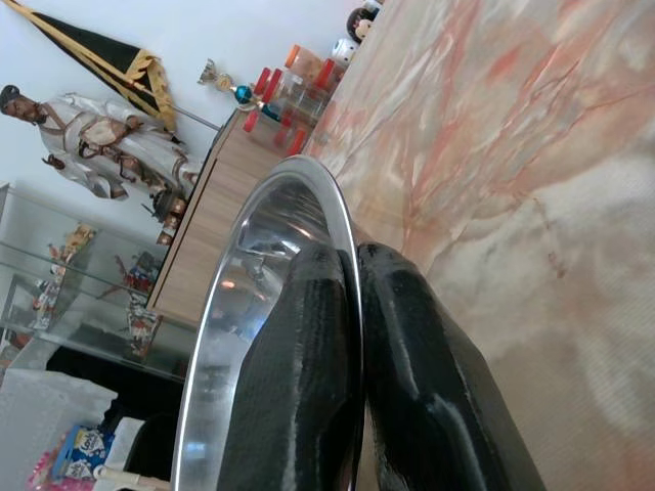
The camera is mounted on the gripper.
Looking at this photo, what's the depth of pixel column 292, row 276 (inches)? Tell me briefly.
The estimated depth of pixel column 292, row 276 from the camera is 3.1 in.
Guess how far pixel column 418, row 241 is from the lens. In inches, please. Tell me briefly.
The camera is separated from pixel column 418, row 241 by 9.9 in.
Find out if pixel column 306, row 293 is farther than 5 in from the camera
Nope
